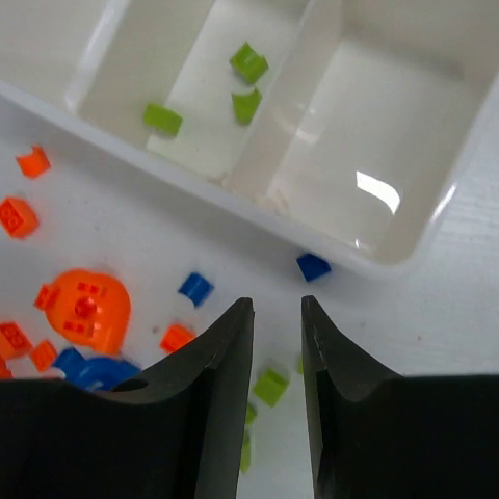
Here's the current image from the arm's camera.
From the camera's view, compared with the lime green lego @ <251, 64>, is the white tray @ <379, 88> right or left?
right
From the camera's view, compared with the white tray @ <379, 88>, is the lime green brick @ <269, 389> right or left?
left
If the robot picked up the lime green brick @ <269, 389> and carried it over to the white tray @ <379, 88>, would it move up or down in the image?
up
